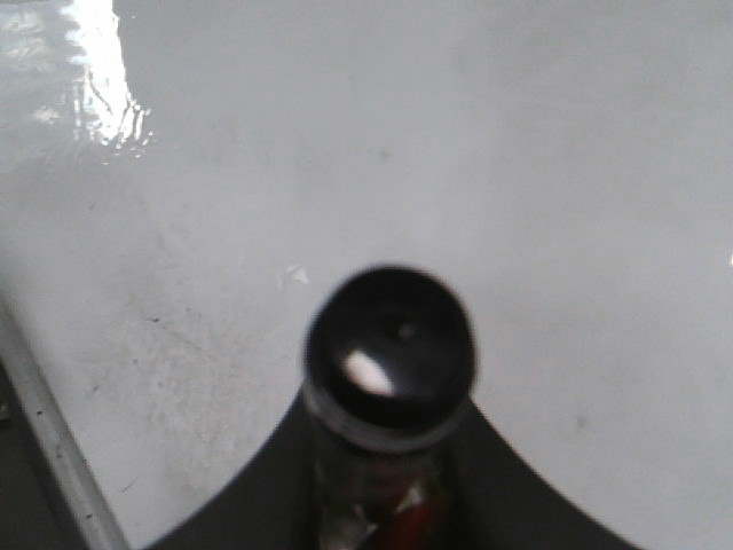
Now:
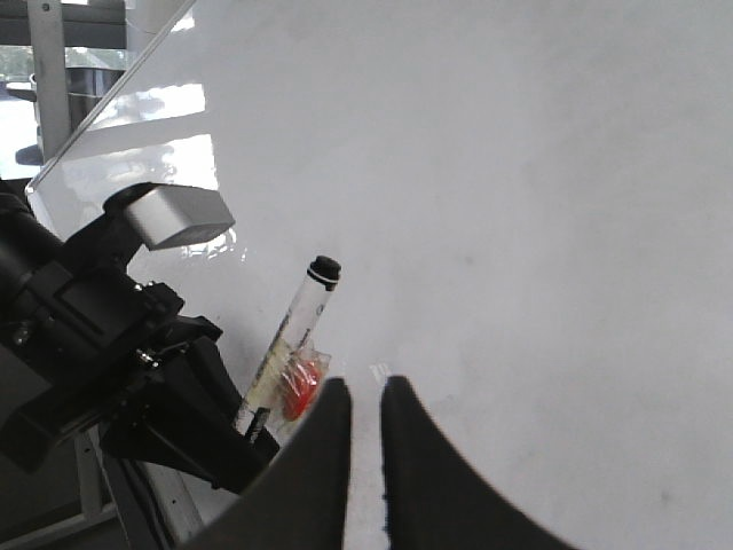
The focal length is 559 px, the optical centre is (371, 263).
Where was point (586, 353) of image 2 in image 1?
[511, 264]
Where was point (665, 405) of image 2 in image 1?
[591, 323]
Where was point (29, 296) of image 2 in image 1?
moved
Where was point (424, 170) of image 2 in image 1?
[343, 43]
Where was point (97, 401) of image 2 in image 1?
moved
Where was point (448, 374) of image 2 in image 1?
hidden
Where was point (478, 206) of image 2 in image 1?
[403, 91]
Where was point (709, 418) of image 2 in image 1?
[636, 339]
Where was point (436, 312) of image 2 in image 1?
[349, 213]
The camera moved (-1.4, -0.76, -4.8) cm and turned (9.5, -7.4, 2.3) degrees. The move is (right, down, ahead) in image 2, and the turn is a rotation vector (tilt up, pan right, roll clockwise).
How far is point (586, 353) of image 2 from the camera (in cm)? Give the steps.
In image 1: (511, 264)
Lens distortion: small
Without the rotation = (511, 264) rotated by (-9.5, 7.4, -2.3) degrees = (595, 352)
Disparity in x = 595 - 586 = 9 px, too small to triangulate
Depth by eye ≈ 29.3 cm
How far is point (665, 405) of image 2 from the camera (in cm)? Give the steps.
In image 1: (591, 323)
Lens distortion: small
Without the rotation = (591, 323) rotated by (-9.5, 7.4, -2.3) degrees = (693, 415)
Disparity in x = 693 - 665 = 28 px
Pixels from centre = 693 - 371 = 322 px
Depth = (focal length × move right - pixels from centre × move ahead) / disparity = (559 × (-1.4) - 322 × (-4.8)) / 28 = (-782.6 - (-1545.6)) / 28 = 763 / 28 = 27.2 cm
